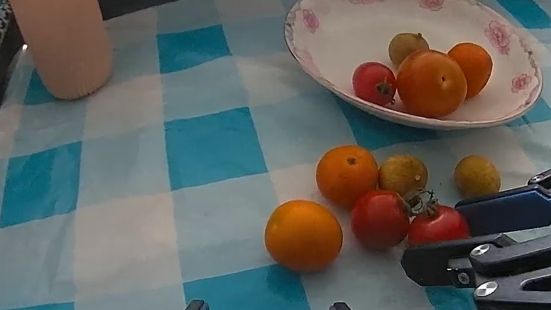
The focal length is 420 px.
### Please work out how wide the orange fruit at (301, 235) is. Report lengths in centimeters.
3.3 cm

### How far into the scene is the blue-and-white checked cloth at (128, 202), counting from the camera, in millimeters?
215 mm

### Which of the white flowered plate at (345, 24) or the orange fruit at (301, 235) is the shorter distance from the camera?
the orange fruit

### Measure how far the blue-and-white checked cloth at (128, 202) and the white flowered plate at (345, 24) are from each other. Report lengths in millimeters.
202 mm

